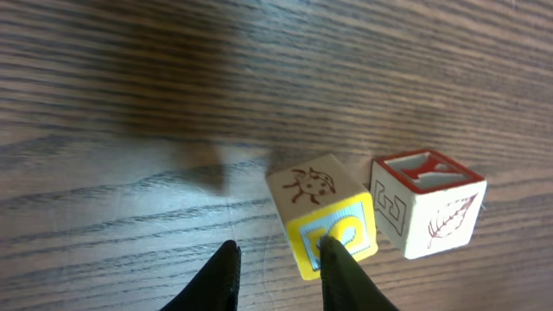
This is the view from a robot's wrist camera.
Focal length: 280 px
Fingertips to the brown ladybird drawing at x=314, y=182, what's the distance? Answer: ~1 in
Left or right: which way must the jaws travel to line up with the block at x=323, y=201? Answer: right
